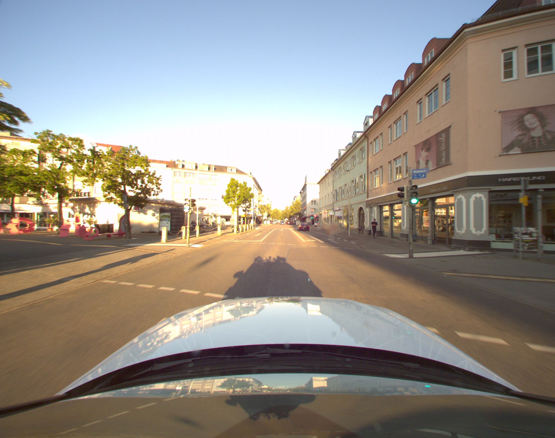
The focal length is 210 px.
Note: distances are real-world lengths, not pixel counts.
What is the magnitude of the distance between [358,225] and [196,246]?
19.9 meters

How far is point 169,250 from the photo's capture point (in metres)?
11.2

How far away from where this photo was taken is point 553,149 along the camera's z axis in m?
9.39

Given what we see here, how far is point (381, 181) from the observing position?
65.4ft

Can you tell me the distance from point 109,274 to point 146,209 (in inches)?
817

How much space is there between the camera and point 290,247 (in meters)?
11.8

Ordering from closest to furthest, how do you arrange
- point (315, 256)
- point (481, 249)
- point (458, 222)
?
point (315, 256), point (481, 249), point (458, 222)

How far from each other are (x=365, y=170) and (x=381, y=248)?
14.2 m

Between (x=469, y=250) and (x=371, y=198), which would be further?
(x=371, y=198)

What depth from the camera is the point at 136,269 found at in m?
7.11

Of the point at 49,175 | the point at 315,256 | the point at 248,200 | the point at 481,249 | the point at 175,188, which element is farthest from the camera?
the point at 175,188

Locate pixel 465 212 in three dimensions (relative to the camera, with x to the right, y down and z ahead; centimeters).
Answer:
(937, -26, 1058)

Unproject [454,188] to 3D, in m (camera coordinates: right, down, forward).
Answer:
(9.39, -1.59, 11.27)

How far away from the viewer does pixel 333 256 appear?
29.2ft

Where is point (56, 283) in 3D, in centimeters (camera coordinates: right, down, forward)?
(-573, 164, 529)

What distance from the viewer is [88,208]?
24.6 metres

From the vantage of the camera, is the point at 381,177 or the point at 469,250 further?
the point at 381,177

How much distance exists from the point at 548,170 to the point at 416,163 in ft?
19.6

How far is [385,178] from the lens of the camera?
1897 cm

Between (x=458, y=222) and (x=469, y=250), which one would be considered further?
(x=458, y=222)

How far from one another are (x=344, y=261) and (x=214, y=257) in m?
5.30

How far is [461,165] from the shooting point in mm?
10884

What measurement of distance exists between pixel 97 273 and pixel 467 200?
51.8 ft
